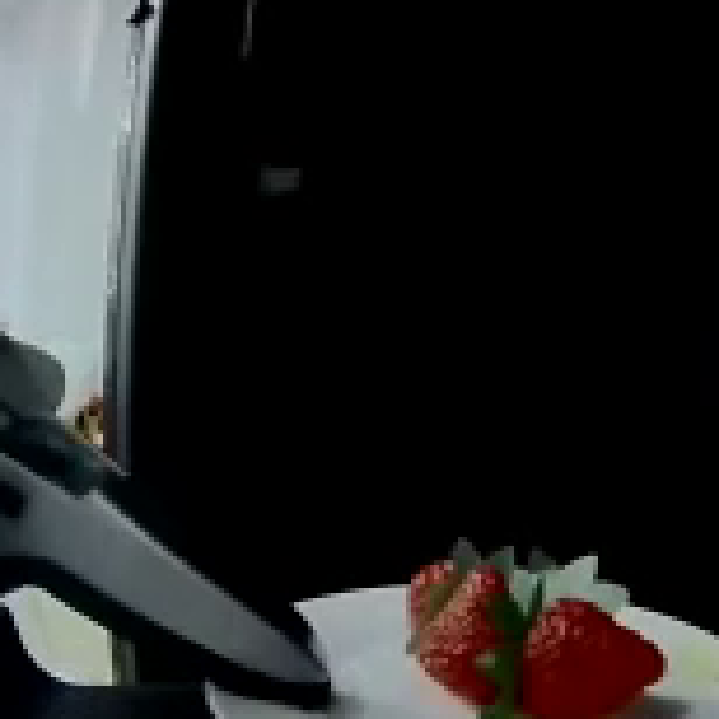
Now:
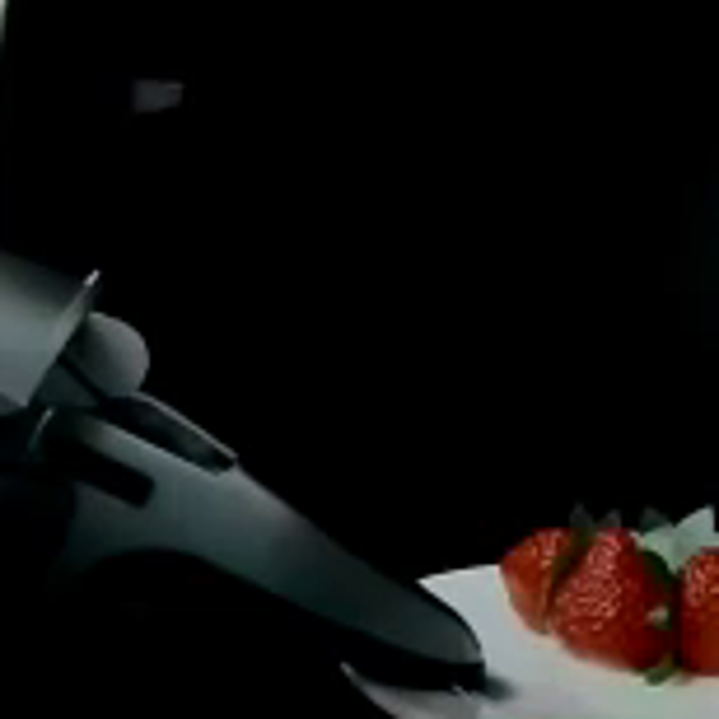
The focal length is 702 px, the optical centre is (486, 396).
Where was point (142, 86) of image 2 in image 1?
[267, 171]
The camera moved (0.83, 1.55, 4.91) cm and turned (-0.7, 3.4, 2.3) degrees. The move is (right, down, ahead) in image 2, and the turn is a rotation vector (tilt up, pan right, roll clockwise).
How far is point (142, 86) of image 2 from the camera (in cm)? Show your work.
Match in image 1: (267, 171)
Lens distortion: too large to triangulate
Depth by eye ~ 22.2 cm
